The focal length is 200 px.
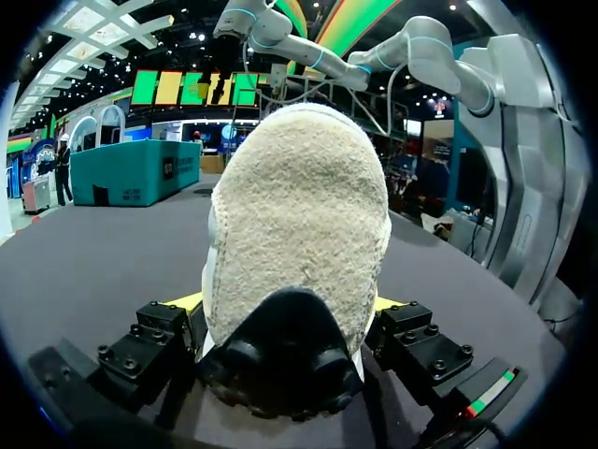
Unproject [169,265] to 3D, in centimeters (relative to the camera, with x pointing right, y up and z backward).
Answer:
(-12.5, -4.4, -17.3)

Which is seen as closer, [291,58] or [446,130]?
[291,58]

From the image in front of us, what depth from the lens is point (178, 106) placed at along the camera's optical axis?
13.419 feet

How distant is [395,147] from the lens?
249.6 centimetres

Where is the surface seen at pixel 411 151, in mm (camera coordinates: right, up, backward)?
(2387, 1418, -3217)

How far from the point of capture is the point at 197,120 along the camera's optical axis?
13.914ft

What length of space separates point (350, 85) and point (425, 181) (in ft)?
11.347

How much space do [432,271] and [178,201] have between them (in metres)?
0.491

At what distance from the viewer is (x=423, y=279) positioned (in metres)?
0.190

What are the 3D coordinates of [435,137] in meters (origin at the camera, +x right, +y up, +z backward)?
(2.713, 1.586, -2.722)

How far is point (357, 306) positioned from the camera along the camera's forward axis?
0.058 meters

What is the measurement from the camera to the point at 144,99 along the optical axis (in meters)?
3.614

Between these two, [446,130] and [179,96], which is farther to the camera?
[179,96]

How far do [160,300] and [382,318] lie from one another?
156 mm

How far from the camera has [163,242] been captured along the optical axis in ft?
0.697

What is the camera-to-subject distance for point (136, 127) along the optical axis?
3.921m

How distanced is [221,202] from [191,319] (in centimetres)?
6.1

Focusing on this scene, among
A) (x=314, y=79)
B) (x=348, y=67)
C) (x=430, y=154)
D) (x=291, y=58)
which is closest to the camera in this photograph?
(x=291, y=58)

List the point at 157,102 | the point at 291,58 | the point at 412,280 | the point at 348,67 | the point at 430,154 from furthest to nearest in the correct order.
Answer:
the point at 157,102
the point at 430,154
the point at 348,67
the point at 291,58
the point at 412,280

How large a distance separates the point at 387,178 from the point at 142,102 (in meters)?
6.406

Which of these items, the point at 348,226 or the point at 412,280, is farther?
the point at 412,280

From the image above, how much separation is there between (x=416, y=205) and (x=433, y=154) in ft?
3.533

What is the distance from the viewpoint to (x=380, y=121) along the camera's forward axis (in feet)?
7.517
